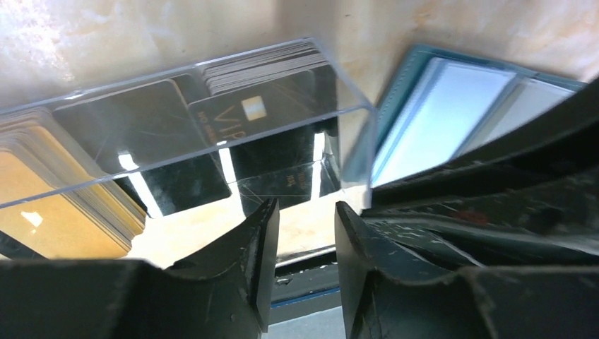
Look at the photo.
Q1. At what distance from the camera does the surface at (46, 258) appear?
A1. 6.3 inches.

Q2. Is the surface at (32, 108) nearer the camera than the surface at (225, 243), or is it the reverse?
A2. The surface at (225, 243).

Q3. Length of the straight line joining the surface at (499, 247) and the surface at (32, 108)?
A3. 7.7 inches.

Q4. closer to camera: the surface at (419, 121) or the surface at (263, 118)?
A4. The surface at (263, 118).

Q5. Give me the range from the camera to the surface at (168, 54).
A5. 5.3 inches.

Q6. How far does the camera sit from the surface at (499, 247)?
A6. 4.2 inches.

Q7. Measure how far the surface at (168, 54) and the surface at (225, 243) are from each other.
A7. 3.6 inches.

